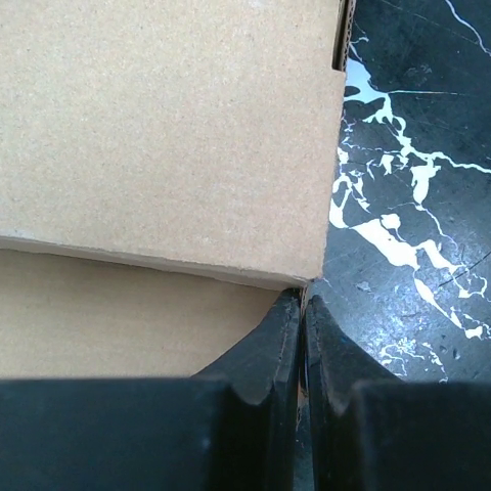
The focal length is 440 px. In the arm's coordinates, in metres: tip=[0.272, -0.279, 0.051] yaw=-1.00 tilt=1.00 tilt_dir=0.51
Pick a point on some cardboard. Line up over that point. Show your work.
Cardboard: pixel (110, 130)
Where the gripper would land: (294, 302)
Error right in the image ≈ -0.055 m
Error up in the image ≈ 0.045 m
Image right, in the arm's axes = (cos(yaw), sin(yaw)) = (cos(-1.00), sin(-1.00)) = (0.540, -0.841)
Image up, in the arm's axes = (-sin(yaw), cos(yaw)) = (0.841, 0.540)
Move = error right * image right + error up * image up = -0.055 * (0.540, -0.841) + 0.045 * (0.841, 0.540) = (0.008, 0.071) m
New position = tip + move = (0.272, -0.279) + (0.008, 0.071) = (0.280, -0.208) m
Length of the move = sqrt(0.008^2 + 0.071^2) = 0.071 m
Lined up before moving (within 0.02 m)? 0.071 >= 0.02, so no
